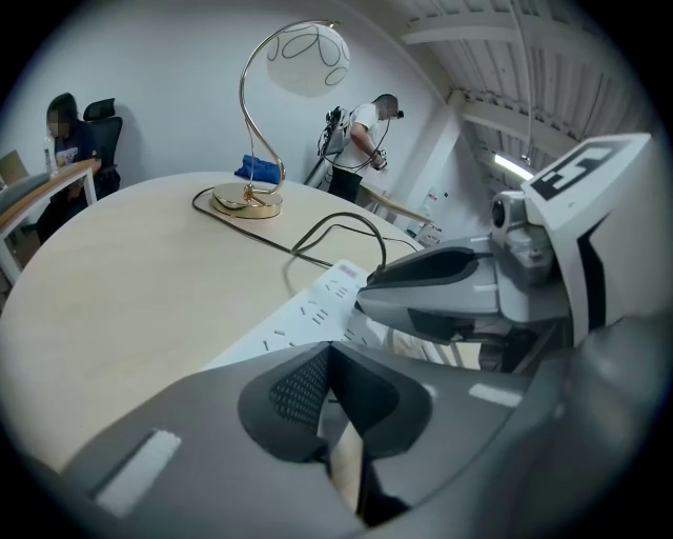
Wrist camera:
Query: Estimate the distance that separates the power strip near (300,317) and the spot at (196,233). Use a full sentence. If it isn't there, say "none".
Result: Taking depth into account, the power strip near (300,317) and the spot at (196,233) are 19.4 cm apart.
